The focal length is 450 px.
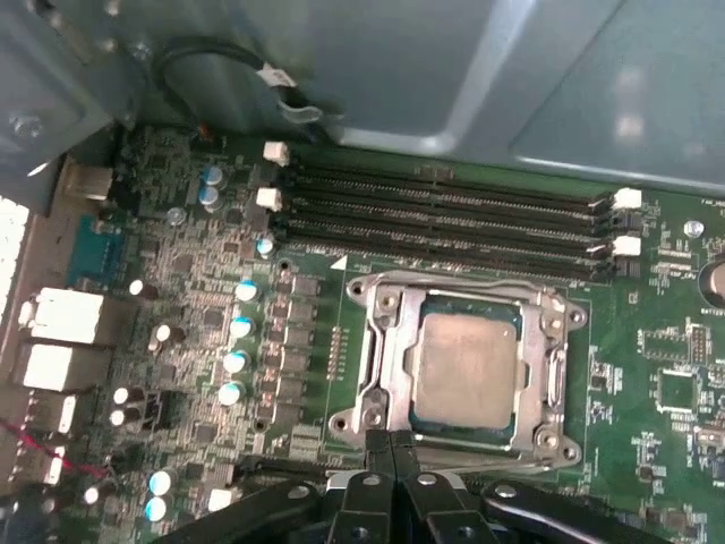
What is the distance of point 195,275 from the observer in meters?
0.189

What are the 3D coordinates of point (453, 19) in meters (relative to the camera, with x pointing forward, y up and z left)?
(0.128, 0.074, -0.027)

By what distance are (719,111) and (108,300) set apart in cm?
22.1

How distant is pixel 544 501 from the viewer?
4.04 inches

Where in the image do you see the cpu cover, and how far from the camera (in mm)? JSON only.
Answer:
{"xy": [391, 351], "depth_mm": 180}

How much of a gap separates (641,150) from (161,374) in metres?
0.212

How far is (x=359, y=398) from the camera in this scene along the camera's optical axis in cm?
17.8

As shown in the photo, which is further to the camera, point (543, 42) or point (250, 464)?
point (250, 464)

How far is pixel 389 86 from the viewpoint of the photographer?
16.4 centimetres

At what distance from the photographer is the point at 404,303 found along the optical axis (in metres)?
0.183

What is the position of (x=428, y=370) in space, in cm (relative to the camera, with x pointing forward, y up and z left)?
(17.8, -3.7, -2.7)

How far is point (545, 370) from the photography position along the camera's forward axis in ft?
0.595

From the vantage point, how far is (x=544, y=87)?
0.147 meters

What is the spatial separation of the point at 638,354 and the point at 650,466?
0.045 meters

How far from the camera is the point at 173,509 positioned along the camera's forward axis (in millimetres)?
173

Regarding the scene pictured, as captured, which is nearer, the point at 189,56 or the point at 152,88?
the point at 189,56

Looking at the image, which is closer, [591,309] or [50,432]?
[50,432]

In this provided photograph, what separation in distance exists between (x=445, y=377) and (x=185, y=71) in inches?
5.91
